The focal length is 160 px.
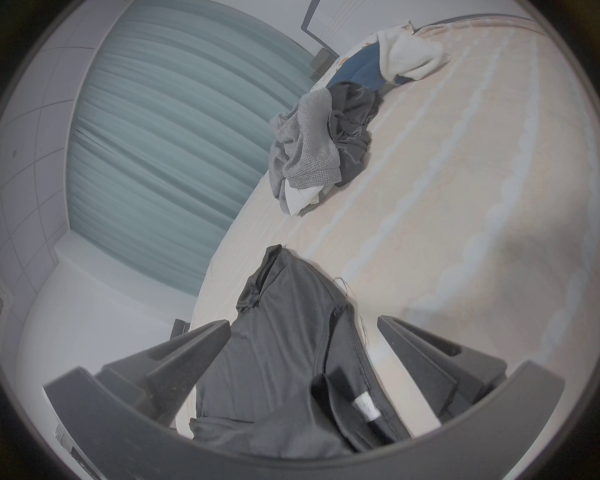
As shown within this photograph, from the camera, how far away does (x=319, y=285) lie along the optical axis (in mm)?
174

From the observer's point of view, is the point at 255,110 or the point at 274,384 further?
the point at 255,110

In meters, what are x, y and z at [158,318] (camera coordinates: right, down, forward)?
(-1.990, 1.114, 1.697)

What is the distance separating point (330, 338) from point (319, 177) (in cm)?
19.4

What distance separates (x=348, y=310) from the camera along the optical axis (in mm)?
134

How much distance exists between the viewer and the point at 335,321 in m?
0.14

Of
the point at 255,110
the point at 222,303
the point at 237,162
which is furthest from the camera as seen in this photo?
the point at 237,162

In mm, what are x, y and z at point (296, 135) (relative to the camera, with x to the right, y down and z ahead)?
(-4, -160, 224)

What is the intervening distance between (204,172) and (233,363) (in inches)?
61.85

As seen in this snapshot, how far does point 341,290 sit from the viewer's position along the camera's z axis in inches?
6.26

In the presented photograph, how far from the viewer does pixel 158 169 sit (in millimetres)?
1179

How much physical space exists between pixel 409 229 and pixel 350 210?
0.288 feet

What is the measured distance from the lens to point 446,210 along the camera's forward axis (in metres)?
0.10

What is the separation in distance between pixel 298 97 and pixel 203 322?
5.545 ft

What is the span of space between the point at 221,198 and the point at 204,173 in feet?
0.96

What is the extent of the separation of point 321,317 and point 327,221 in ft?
0.43

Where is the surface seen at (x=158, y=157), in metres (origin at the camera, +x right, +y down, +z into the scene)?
(-1.329, -0.773, 1.119)

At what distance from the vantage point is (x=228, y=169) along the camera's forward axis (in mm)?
1350

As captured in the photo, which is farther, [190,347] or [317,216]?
[317,216]

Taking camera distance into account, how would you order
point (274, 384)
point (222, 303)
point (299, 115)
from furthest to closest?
point (222, 303), point (299, 115), point (274, 384)

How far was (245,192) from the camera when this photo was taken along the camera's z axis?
4.959ft

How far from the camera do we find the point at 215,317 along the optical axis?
0.48 metres

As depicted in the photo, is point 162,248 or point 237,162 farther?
point 162,248
